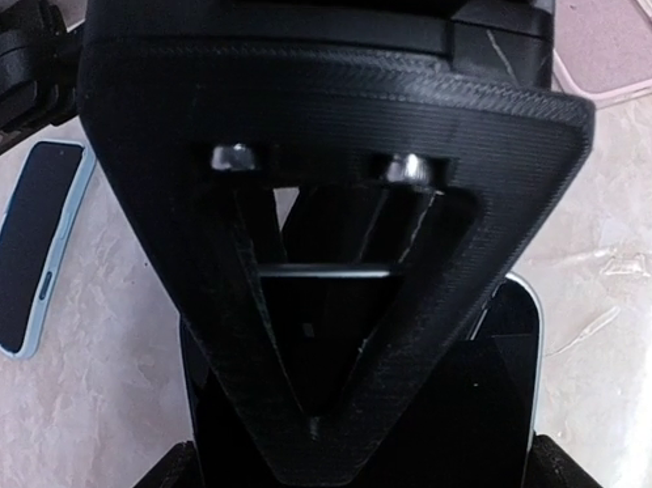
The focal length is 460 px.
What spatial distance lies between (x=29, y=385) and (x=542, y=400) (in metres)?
0.30

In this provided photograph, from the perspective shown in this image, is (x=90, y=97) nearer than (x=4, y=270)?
Yes

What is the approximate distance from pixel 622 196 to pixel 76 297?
0.31m

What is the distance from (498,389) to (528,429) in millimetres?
13

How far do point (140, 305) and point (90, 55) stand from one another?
22.2 cm

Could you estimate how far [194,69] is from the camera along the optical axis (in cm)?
4.2

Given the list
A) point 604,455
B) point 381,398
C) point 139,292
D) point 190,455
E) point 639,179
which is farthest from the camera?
point 139,292

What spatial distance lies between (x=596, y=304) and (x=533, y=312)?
12.1 cm

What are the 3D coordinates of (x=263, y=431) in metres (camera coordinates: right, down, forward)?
(-0.010, 0.029, 0.068)

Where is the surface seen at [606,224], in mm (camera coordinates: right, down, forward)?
(125, -9, 181)

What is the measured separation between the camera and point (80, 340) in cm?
25.0

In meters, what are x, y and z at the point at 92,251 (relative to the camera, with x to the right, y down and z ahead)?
(-0.146, 0.005, 0.264)

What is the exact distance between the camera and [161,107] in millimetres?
43

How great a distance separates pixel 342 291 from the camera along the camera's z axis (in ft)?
0.27

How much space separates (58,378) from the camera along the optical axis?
24.8 cm

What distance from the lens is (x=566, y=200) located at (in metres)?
0.19

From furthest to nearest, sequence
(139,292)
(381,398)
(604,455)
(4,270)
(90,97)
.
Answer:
(4,270)
(139,292)
(604,455)
(381,398)
(90,97)

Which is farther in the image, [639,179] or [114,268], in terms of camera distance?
[114,268]

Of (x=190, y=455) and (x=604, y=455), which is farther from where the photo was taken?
(x=604, y=455)

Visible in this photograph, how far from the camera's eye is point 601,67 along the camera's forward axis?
0.20m

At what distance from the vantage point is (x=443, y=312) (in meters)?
0.06

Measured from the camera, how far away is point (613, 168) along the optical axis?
0.610 feet

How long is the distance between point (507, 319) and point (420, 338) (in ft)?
0.10
